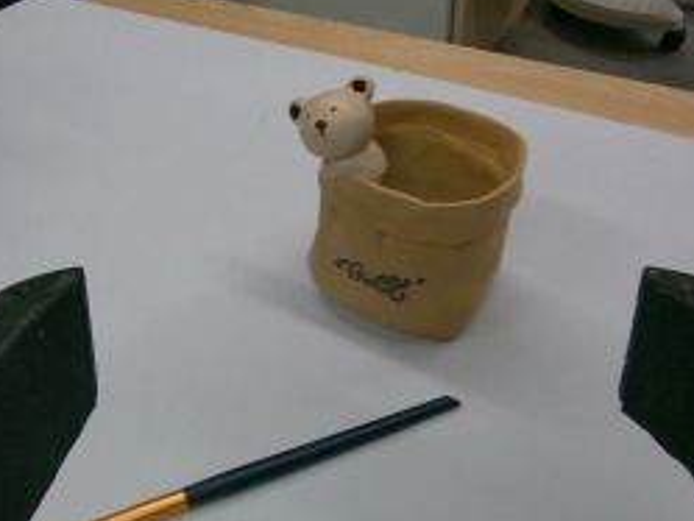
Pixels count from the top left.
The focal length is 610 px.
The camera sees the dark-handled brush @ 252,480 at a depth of 0.216 metres.
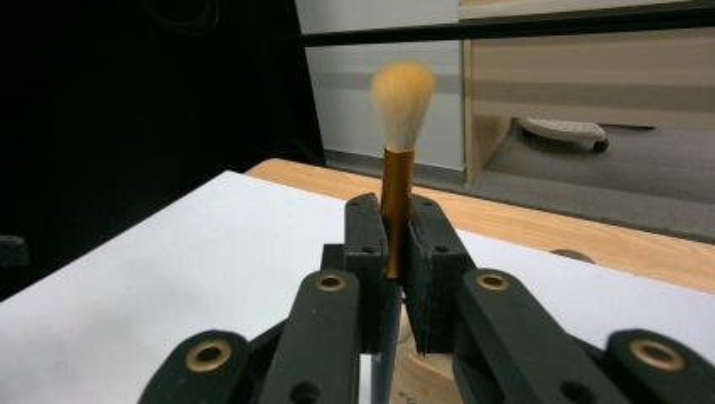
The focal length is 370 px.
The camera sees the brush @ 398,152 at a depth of 0.090 metres.
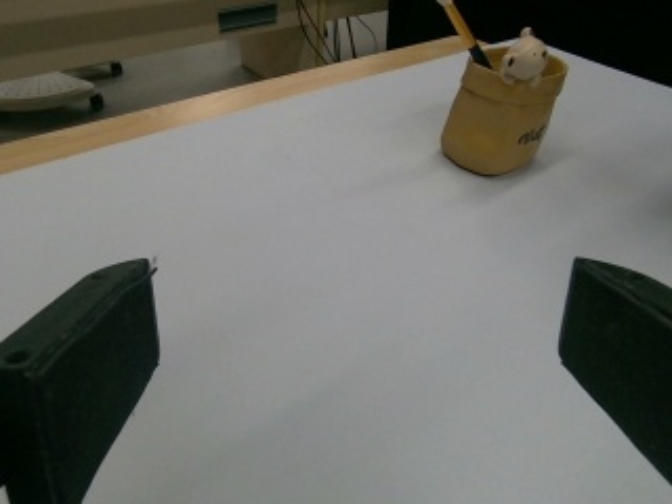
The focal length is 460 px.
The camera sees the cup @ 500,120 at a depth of 0.338 metres.
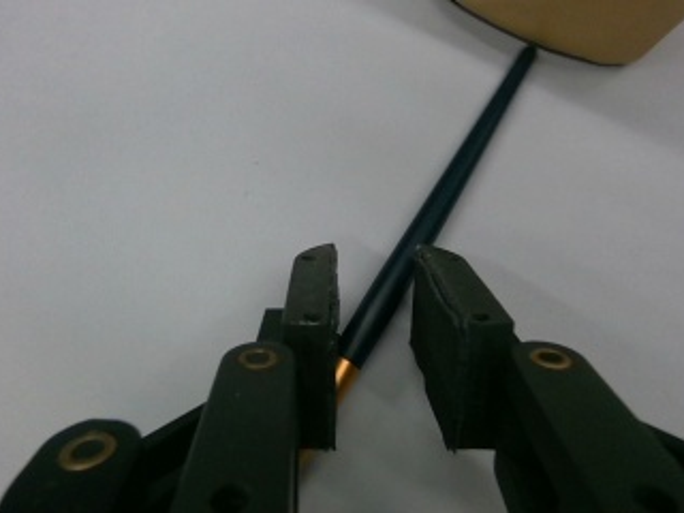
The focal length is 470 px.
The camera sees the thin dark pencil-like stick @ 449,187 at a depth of 0.123 metres.
